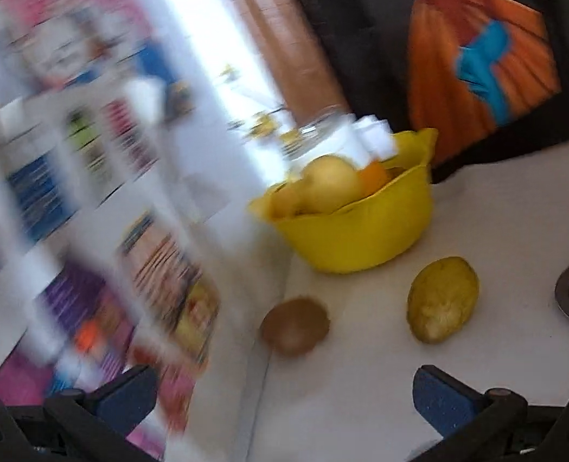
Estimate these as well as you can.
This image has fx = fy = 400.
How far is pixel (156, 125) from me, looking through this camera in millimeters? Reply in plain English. Pixel (156, 125) sits 339 millimetres from the camera.
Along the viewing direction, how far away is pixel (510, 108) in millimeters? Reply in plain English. The depth of pixel (510, 108) is 852 millimetres.
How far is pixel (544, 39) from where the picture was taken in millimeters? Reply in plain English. Looking through the camera, pixel (544, 39) is about 856 millimetres away.
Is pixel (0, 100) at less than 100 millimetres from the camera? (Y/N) N.
